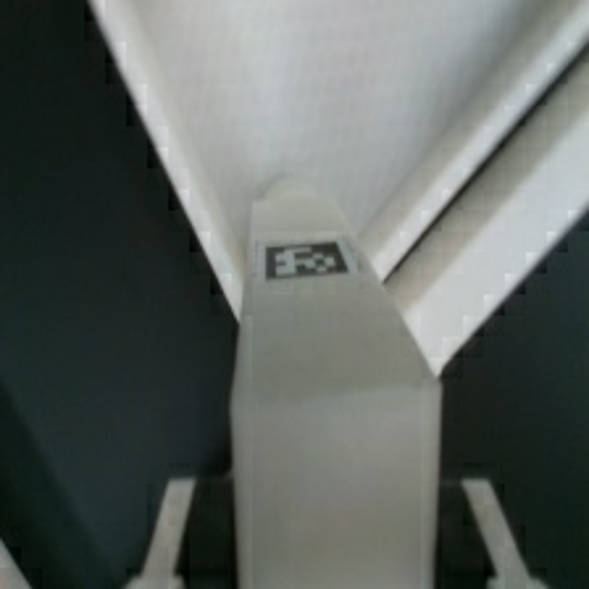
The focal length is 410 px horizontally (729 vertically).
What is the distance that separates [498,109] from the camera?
170mm

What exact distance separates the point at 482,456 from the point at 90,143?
207mm

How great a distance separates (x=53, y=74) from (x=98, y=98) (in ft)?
0.061

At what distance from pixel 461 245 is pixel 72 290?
6.73 inches

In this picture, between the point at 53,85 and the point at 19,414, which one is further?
the point at 19,414

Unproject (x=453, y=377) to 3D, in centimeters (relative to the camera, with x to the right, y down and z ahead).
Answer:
(7.7, 2.5, 20.8)

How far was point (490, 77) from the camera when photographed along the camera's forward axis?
0.184 meters

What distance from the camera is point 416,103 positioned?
184 mm

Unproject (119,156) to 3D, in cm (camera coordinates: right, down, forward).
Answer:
(-7.8, -3.3, 18.2)

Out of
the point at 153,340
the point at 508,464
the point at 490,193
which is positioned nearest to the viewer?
the point at 490,193

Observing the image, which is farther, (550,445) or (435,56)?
(550,445)

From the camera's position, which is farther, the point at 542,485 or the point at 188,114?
the point at 542,485

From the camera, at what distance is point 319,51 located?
178 mm

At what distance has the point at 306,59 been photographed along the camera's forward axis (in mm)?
178

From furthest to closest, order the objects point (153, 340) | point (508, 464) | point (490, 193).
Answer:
point (508, 464) → point (153, 340) → point (490, 193)

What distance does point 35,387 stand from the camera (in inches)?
7.73

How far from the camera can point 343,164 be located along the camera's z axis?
0.186 meters

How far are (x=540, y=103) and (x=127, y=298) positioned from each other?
7.24 inches

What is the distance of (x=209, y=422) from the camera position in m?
0.204

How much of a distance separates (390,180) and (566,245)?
0.297 feet

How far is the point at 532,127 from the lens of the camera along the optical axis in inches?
6.62

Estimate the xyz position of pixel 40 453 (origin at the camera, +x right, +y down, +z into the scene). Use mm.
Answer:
(-125, 45, 202)

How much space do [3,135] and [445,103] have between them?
192 mm
